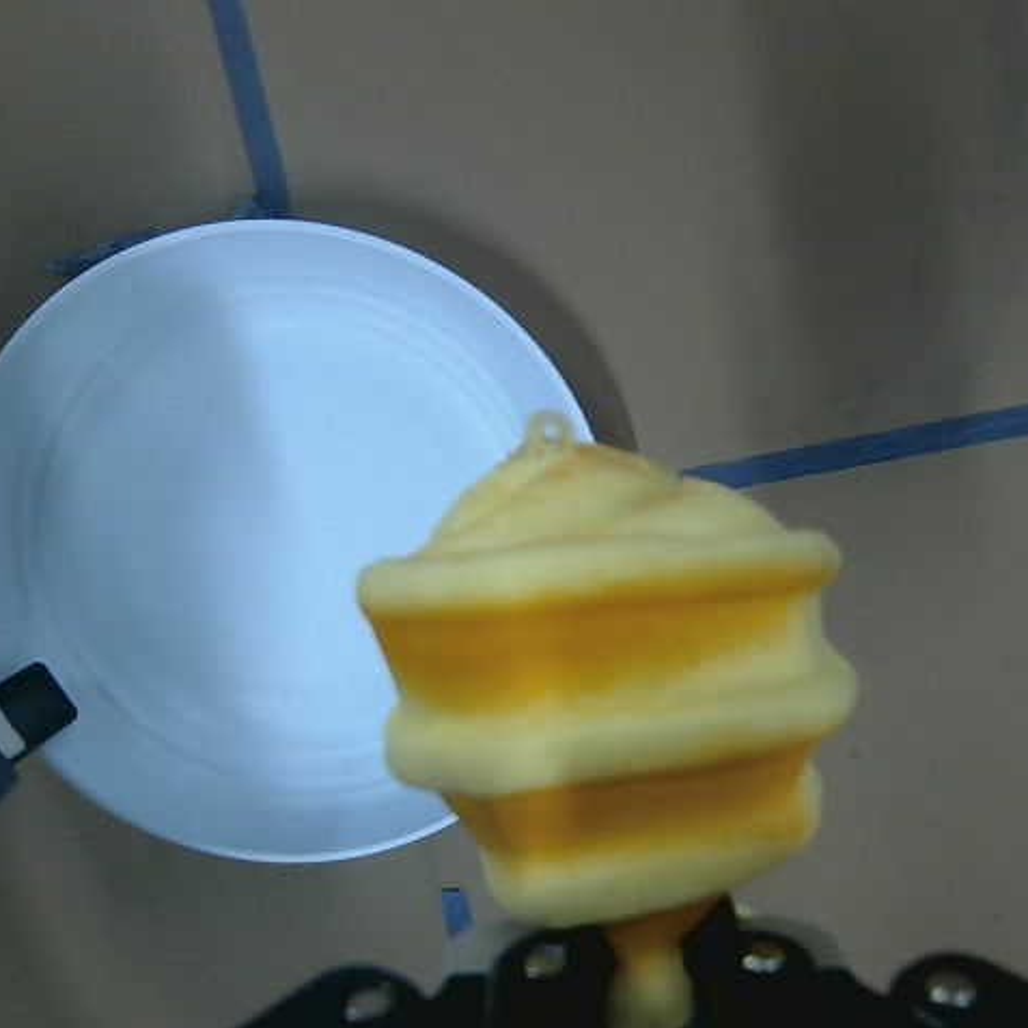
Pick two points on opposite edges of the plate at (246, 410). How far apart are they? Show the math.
Real span ≈ 20.2 cm
Edge pixels: (135, 825), (346, 230)
Span in the image = √((346 − 135)² + (825 − 230)²) = 631 px
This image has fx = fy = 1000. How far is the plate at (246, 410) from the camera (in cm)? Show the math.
Depth = focal length × real span ÷ span in the image = 1000 × 20.2 ÷ 631 = 32.0 cm
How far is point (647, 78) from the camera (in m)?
0.29
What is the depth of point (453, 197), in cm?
30.5
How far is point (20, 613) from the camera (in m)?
0.32
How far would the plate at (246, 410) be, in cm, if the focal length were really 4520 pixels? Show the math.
Depth = focal length × real span ÷ span in the image = 4520 × 20.2 ÷ 631 = 144.7 cm
